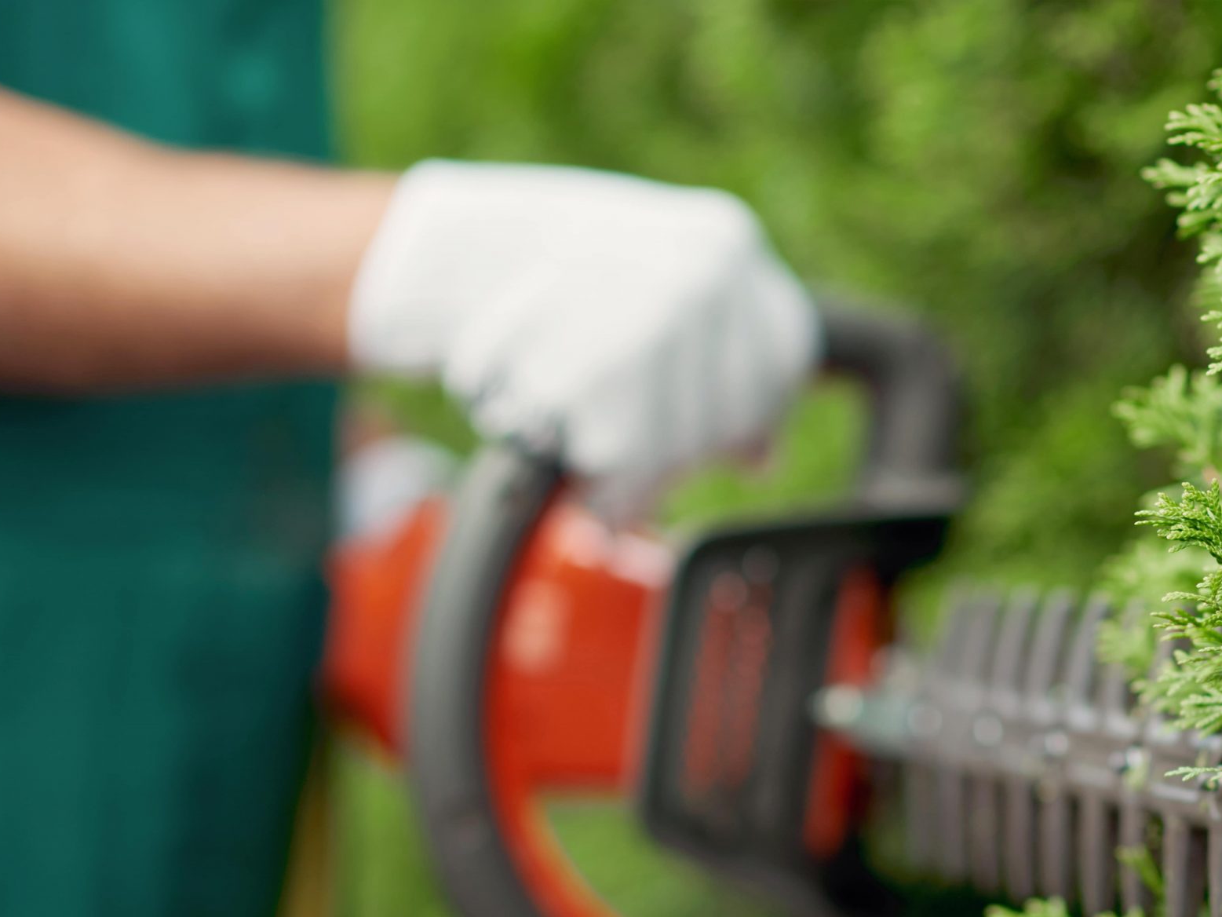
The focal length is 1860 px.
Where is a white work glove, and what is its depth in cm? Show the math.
Pixel: (584, 310)
Edges: (362, 261), (813, 362)
Apparent span = sqrt((813 - 362)**2 + (362 - 261)**2) = 462 px
Actual span ~ 14.4 cm
Depth = focal length * actual span / apparent span = 1860 * 14.4 / 462 = 58.0 cm
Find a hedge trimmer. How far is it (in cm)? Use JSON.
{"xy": [849, 711], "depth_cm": 63.3}
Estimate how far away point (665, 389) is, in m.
0.593
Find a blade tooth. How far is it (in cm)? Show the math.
Pixel: (1028, 794)
Edges: (1028, 898), (1056, 589)
Apparent span = sqrt((1056 - 1028)**2 + (898 - 589)**2) = 310 px
Actual span ~ 8.6 cm
Depth = focal length * actual span / apparent span = 1860 * 8.6 / 310 = 51.6 cm
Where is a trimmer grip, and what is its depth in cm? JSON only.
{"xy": [516, 832], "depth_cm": 61.8}
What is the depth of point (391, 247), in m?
0.562
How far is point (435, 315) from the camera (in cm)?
57.1
